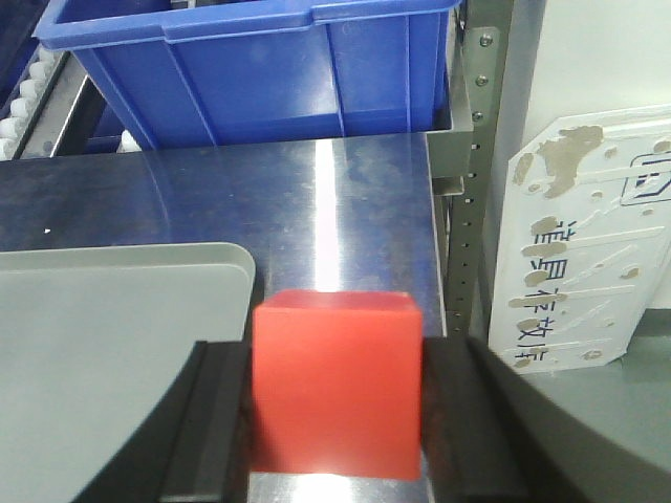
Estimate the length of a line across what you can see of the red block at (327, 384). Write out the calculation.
True span ≈ 3.3 cm
Edges: (252, 384), (419, 385)
Span in pixels = √((419 - 252)² + (385 - 384)²) = 167 px
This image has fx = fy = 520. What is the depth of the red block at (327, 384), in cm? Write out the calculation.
Depth = focal length · true span / span in pixels = 520 · 3.3 / 167 = 10.3 cm
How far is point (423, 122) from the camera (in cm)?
51.2
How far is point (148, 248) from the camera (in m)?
0.411
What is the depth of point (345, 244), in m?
0.414
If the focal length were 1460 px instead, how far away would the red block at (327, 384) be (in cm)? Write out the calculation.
Depth = focal length · true span / span in pixels = 1460 · 3.3 / 167 = 28.9 cm
